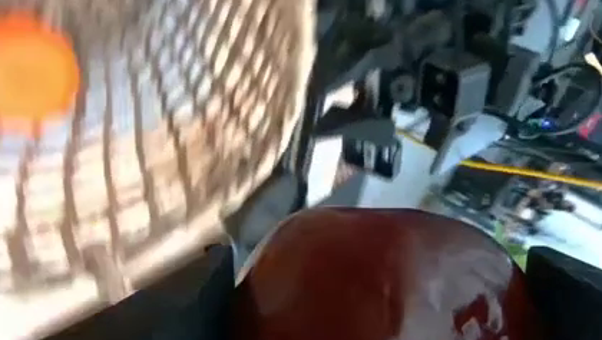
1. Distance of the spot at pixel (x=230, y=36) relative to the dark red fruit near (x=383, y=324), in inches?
13.0 in.
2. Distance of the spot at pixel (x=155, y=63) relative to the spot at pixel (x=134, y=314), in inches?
14.7 in.
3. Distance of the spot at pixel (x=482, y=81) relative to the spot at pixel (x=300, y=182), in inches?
12.3 in.
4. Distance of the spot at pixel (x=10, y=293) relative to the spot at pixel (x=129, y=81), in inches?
9.2 in.
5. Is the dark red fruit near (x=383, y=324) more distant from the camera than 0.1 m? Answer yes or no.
No.
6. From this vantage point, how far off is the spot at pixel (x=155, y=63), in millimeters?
413 mm.
